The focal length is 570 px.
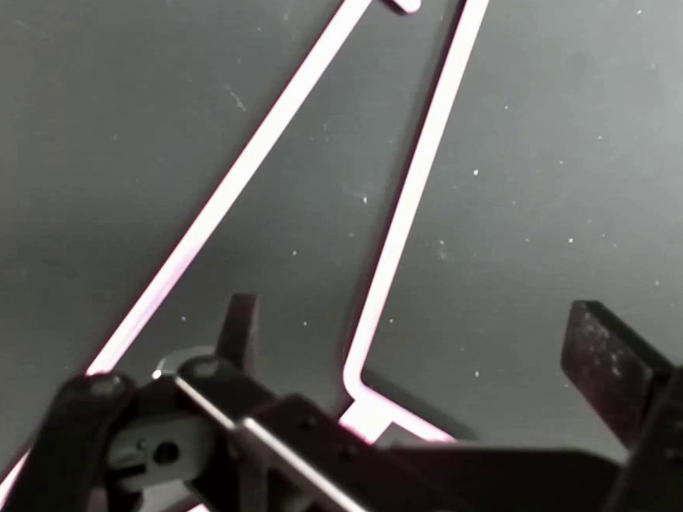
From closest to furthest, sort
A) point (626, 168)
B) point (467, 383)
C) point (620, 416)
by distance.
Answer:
point (620, 416) → point (626, 168) → point (467, 383)

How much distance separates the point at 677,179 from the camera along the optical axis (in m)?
0.251

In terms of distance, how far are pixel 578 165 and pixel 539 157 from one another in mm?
18

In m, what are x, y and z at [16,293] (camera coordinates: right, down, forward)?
(-0.121, 0.014, 0.205)

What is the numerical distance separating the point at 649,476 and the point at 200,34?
0.570 ft

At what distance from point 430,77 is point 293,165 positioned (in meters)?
0.059

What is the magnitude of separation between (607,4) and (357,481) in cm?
20.8

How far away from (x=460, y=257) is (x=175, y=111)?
5.02 inches

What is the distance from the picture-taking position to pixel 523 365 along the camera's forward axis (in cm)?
27.0

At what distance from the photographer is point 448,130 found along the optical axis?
0.220 metres

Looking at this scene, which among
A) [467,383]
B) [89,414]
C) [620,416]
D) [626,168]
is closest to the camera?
[89,414]

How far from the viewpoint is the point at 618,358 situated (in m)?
0.138

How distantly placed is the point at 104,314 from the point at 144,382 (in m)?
0.034

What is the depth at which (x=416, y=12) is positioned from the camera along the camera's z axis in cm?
20.2

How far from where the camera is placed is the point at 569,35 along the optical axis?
0.218 metres

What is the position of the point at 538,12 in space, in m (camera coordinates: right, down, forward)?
(0.071, -0.088, 0.212)

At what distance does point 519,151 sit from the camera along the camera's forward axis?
23.0 cm

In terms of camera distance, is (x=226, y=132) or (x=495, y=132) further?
(x=495, y=132)

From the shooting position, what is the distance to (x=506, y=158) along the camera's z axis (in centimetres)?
23.0

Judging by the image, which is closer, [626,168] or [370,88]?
[370,88]

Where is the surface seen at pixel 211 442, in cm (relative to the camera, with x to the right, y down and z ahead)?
(-2.5, 3.6, 11.0)

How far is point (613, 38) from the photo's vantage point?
0.728 ft

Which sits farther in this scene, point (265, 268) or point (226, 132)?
point (265, 268)
